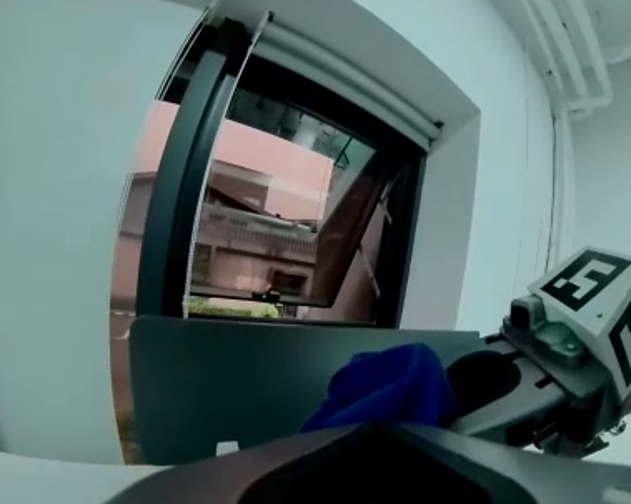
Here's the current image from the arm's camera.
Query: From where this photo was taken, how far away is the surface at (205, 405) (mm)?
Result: 326 millimetres
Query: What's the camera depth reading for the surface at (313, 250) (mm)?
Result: 1129 millimetres
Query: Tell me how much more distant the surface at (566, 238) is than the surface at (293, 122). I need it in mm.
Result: 257 millimetres
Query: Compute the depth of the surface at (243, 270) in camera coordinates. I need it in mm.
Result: 993 millimetres
